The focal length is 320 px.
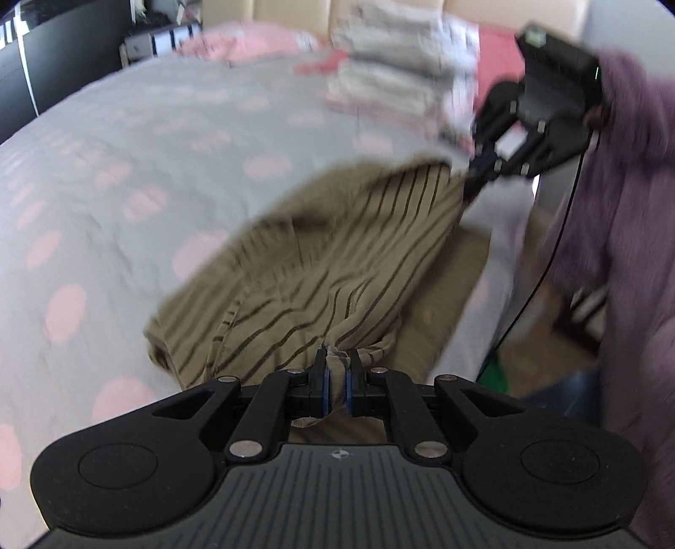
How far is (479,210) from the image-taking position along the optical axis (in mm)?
405

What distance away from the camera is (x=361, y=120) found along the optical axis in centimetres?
54.4

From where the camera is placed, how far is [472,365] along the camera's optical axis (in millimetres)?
254

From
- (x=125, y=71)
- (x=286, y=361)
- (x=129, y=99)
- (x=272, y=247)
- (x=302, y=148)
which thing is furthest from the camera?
(x=125, y=71)

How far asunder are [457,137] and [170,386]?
0.591m

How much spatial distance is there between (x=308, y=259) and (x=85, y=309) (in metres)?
0.242

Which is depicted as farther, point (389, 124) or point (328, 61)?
point (328, 61)

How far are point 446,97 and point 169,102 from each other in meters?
0.631

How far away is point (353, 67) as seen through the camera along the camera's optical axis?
1.620ft

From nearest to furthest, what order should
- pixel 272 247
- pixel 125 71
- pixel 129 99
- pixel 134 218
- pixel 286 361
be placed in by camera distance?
pixel 286 361 < pixel 272 247 < pixel 134 218 < pixel 129 99 < pixel 125 71

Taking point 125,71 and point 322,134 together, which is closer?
point 322,134

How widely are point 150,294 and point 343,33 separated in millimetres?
545

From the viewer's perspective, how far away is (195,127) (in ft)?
1.644

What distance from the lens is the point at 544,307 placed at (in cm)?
85.2

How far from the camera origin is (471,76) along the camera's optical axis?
0.521 m

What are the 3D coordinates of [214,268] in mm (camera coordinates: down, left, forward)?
(-10, 100, 237)

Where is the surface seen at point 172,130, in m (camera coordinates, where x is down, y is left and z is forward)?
(-0.288, 0.324, 0.494)

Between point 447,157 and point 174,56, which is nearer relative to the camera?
point 447,157

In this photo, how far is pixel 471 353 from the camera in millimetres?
262

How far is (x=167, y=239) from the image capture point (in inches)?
12.35

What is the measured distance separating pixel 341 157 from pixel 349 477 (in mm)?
454

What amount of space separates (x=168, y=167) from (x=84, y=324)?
276mm

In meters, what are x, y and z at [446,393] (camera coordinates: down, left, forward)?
(0.033, -0.031, 0.085)
